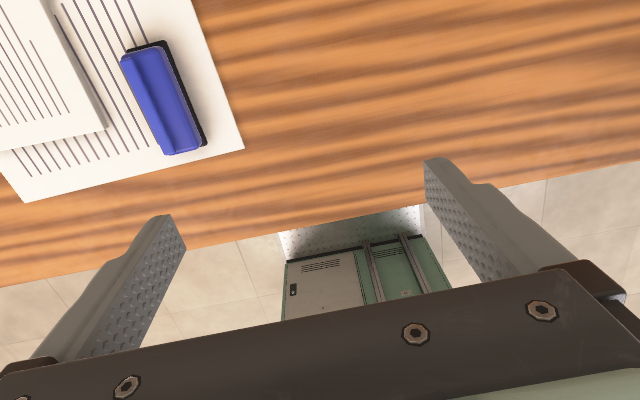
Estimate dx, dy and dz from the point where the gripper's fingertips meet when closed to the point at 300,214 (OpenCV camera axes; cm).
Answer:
(-2.5, 2.2, 44.8)

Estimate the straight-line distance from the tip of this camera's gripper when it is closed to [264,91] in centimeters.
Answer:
38.8

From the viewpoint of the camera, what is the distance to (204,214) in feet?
1.943

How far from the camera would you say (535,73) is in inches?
19.81

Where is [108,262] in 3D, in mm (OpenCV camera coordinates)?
(-76, 22, 123)

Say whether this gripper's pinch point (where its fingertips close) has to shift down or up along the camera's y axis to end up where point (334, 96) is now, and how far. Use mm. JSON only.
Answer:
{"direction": "up", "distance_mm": 156}

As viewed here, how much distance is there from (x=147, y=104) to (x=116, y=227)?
262 millimetres

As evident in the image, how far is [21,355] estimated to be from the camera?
179.7 centimetres

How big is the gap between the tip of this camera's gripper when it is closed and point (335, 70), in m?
0.387

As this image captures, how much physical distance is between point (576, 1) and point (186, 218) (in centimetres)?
66.2

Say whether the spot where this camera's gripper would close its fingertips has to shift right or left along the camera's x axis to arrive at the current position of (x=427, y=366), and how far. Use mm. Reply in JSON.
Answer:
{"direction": "right", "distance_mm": 25}

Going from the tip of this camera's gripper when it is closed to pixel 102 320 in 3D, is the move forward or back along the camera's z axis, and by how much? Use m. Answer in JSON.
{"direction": "back", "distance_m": 0.054}

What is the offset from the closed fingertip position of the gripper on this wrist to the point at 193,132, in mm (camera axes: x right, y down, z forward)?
(-169, -98, 330)

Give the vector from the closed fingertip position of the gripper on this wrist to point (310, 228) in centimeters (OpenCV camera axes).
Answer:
(-2.7, 10.6, 115.4)

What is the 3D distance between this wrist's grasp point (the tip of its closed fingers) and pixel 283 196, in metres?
0.433

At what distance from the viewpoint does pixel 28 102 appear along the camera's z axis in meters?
0.473

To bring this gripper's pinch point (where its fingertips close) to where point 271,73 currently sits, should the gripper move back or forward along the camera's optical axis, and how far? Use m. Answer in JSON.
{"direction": "forward", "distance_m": 0.335}

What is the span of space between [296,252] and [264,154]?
859mm

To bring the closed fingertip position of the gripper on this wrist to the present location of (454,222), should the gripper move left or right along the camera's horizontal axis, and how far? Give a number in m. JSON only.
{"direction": "right", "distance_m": 0.056}

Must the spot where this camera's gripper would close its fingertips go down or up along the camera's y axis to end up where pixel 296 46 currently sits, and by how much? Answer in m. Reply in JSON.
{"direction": "up", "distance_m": 0.214}
